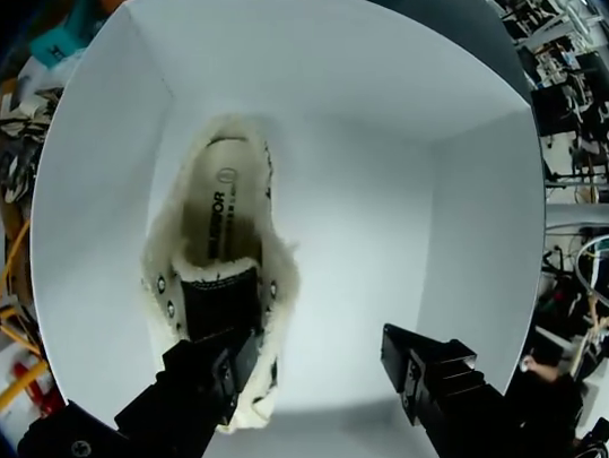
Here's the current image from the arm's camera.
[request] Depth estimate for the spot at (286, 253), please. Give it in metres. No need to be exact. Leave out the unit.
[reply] 0.12
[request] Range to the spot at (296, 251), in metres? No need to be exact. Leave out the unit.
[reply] 0.21
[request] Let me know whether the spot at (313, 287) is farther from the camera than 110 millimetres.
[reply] yes
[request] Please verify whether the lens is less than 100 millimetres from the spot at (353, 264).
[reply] no
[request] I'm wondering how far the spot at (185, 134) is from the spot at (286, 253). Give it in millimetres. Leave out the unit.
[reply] 154
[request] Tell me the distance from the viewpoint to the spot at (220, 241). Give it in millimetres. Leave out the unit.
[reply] 167
